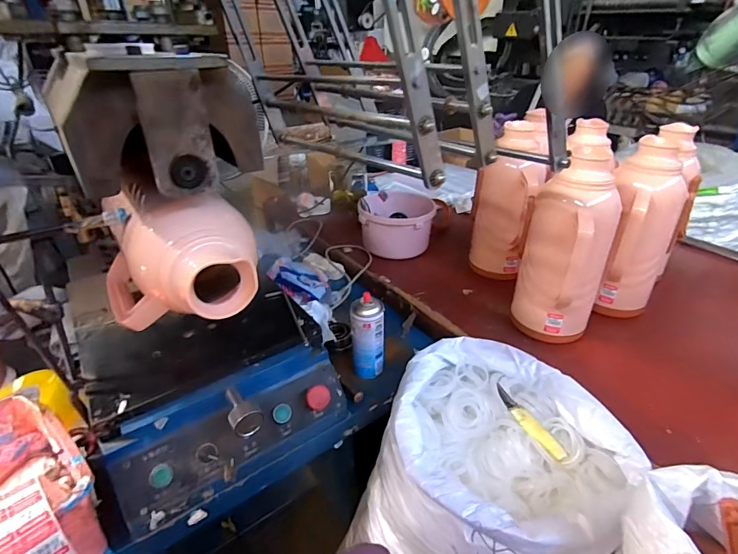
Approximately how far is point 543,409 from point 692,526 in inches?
8.53

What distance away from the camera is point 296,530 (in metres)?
0.965

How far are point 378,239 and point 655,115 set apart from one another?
1627 mm

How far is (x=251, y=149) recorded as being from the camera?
442 mm

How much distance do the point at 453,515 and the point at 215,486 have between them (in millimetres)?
324

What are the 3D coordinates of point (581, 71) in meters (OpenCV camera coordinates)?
(0.700, -0.677, 1.294)

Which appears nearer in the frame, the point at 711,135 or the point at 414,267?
the point at 414,267

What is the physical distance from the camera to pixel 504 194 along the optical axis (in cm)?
87.0

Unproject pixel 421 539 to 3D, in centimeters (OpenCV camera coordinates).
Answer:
(7.1, 35.0, 54.5)

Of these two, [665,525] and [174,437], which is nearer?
[665,525]

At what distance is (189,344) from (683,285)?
4.010 feet

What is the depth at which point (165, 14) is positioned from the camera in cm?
44.0

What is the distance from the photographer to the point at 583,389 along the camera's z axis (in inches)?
25.03

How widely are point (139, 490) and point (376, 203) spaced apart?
2.763 feet

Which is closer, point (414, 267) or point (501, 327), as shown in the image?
point (501, 327)

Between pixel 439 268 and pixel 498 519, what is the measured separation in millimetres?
604

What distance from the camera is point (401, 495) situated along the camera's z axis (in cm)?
58.5

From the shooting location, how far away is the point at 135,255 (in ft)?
1.476

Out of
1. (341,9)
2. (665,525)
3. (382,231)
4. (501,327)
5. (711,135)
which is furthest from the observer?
(711,135)

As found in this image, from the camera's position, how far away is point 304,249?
115.0 cm

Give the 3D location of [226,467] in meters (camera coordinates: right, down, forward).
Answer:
(-0.197, 0.265, 0.575)

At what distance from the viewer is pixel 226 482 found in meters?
0.576

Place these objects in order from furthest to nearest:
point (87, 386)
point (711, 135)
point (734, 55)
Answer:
point (711, 135) > point (734, 55) > point (87, 386)
